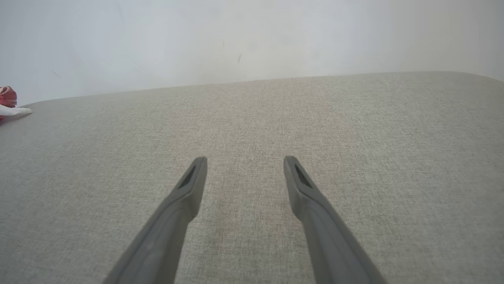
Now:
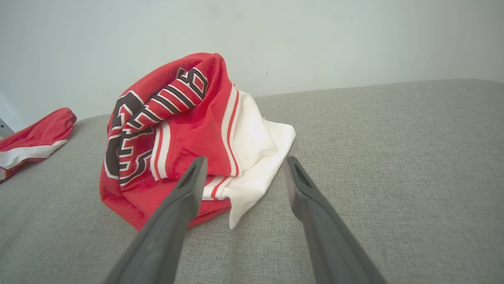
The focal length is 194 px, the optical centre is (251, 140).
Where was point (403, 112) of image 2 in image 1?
[385, 105]
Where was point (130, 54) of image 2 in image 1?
[79, 29]
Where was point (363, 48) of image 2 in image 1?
[344, 33]
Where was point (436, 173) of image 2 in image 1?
[425, 185]
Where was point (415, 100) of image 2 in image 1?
[399, 91]
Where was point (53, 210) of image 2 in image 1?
out of view
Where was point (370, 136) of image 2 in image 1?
[345, 133]
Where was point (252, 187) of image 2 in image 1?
hidden
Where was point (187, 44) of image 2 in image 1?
[145, 19]
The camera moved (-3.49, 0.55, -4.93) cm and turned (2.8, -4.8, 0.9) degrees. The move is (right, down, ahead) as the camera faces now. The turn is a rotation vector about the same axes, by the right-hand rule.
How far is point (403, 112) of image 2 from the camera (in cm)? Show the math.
Match in image 1: (385, 105)
Lens distortion: small
Corrected for the turn = (385, 105) rotated by (-2.8, 4.8, -0.9) degrees = (409, 110)
Shift in x = 409 - 403 = 6 px, too small to triangulate
Depth by eye: about 24.4 cm
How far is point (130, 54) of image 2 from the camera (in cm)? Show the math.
Match in image 1: (79, 29)
Lens distortion: too large to triangulate
Depth by eye: about 53.6 cm
